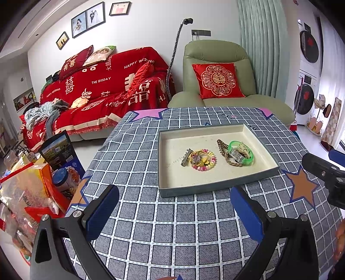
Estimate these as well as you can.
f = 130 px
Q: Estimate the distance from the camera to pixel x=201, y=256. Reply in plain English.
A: The camera sees pixel x=201, y=256 at a depth of 16.0 cm.
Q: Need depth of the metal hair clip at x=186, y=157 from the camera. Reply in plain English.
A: The camera's distance to the metal hair clip at x=186, y=157 comes out to 33.1 cm.
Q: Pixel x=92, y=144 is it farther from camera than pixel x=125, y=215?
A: yes
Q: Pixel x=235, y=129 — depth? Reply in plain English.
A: From the lens, pixel x=235, y=129 is about 41.2 cm away.
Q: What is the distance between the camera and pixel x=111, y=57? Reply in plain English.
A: The distance between the lens and pixel x=111, y=57 is 126.6 cm.
